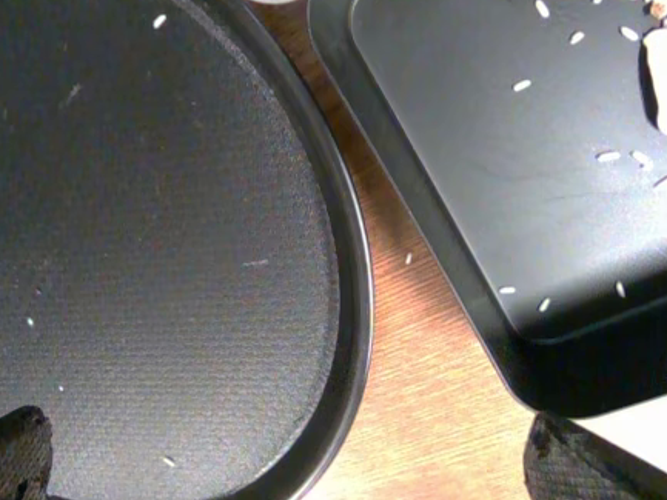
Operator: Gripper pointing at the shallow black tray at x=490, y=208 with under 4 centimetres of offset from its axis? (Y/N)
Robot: N
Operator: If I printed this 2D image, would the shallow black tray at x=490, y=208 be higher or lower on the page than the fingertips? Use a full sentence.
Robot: The shallow black tray at x=490, y=208 is higher in the 2D image.
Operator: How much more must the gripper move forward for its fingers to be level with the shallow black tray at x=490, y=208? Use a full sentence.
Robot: Ignoring sideways offset, the shallow black tray at x=490, y=208 is ahead of the fingertips along the gripper's axis by 121 millimetres.
